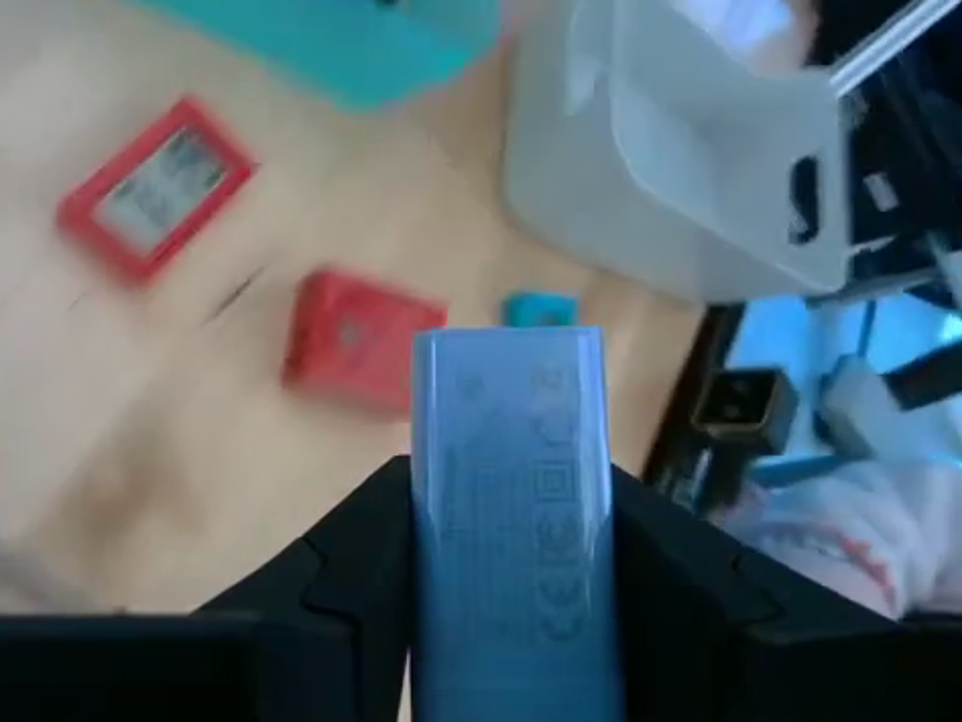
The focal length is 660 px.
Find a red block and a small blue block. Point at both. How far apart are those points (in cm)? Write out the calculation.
Red block: pixel (356, 318), depth ≈ 24.9 cm
Small blue block: pixel (533, 308), depth ≈ 31.9 cm
Difference in the image plane ≈ 7.8 cm
Depth difference = 31.9 - 24.9 = 7.0 cm
Total distance = sqrt(difference in the image plane^2 + depth difference^2) = sqrt(7.8^2 + 7.0^2) = 10.5 cm
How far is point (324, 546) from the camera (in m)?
0.07
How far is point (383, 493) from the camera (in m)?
0.09
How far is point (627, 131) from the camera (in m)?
0.40
